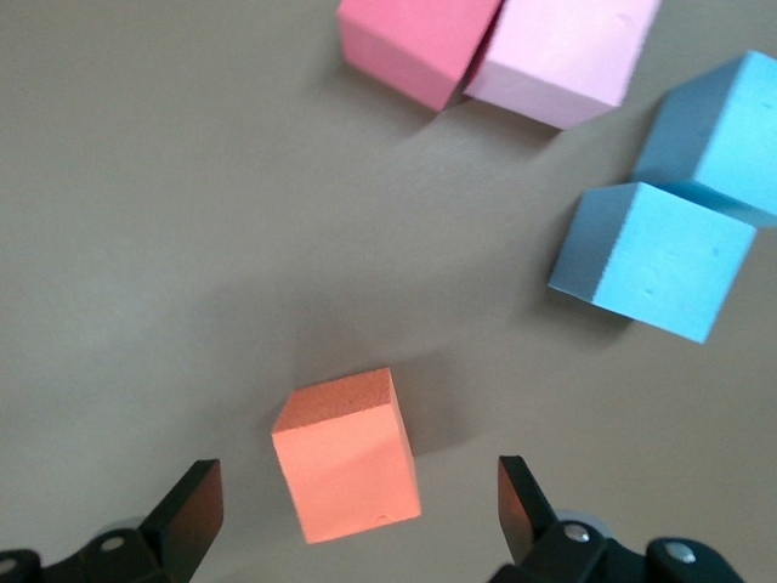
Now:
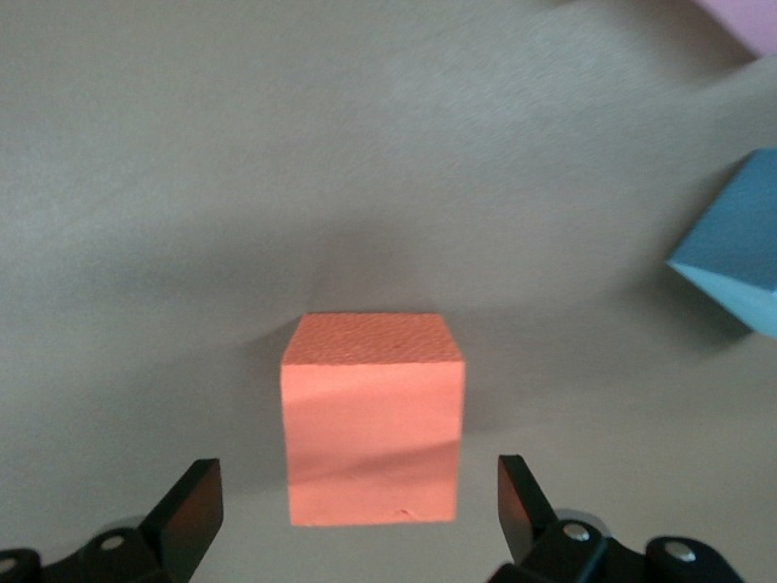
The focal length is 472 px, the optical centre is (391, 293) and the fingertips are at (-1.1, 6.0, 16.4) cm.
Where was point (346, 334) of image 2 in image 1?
[318, 400]
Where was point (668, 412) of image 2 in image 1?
[591, 396]
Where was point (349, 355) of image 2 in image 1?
[317, 416]
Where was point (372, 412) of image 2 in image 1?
[340, 452]
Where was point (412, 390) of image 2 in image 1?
[363, 431]
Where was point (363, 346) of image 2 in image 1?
[328, 407]
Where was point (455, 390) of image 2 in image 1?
[393, 424]
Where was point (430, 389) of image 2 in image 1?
[375, 427]
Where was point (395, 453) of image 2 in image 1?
[364, 477]
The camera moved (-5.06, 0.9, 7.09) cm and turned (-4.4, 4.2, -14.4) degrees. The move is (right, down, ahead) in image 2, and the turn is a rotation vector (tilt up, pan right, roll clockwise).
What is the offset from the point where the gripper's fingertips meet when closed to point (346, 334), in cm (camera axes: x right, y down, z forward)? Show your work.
Same point in image 1: (318, 400)
Lens distortion: small
Corrected for the turn = (318, 400) rotated by (4.4, -4.2, 14.4) degrees = (264, 338)
Parallax in x = 264 - 346 = -82 px
Pixels from centre = 264 - 391 = -127 px
Depth = (focal length × move right - pixels from centre × move ahead) / parallax = (472 × (-5.06) - (-127) × 7.09) / (-82) = (-2388.32 - (-900.43)) / (-82) = -1487.89 / (-82) = 18.1 cm
Right of the camera = (x - centre x) × depth / focal length = (346 - 391) × 18.1 / 472 = -1.7 cm
Down from the camera = (y - centre y) × depth / focal length = (334 - 293) × 18.1 / 472 = 1.6 cm
From the fingertips = (right, down, depth) - fingertips = (-1.7, 1.6, 18.1) - (-1.1, 6.0, 16.4) = (-0.6, -4.4, 1.7) cm
Between the fingers? no
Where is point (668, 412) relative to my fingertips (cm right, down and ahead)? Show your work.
Same point in image 1: (591, 396)
Lens distortion: small
Corrected for the turn = (591, 396) rotated by (4.4, -4.2, 14.4) degrees = (523, 397)
Parallax in x = 523 - 668 = -145 px
Pixels from centre = 523 - 391 = 132 px
Depth = (focal length × move right - pixels from centre × move ahead) / parallax = (472 × (-5.06) - 132 × 7.09) / (-145) = (-2388.32 - 935.88) / (-145) = -3324.2 / (-145) = 22.9 cm
Right of the camera ≈ 13.6 cm
Down from the camera ≈ 5.9 cm
From the fingertips = (right, down, depth) - fingertips = (13.6, 5.9, 22.9) - (-1.1, 6.0, 16.4) = (14.7, -0.1, 6.5) cm
Between the fingers? no
